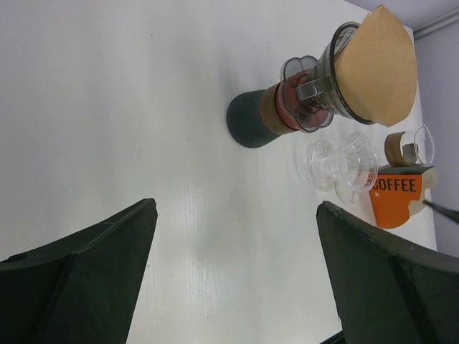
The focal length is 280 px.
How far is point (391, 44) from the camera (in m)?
0.26
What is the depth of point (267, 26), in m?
0.50
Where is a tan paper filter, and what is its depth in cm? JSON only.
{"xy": [376, 67], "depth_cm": 25.8}
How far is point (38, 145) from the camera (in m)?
0.30
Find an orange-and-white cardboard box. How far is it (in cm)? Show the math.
Location: (397, 193)
Edge pixels: (402, 167), (404, 223)
Size in pixels = √((404 − 402)² + (223 − 167)²) = 56 px
Physical size ≈ 11.8 cm
Depth = focal length × physical size / size in pixels = 280 × 11.8 / 56 = 59.0 cm
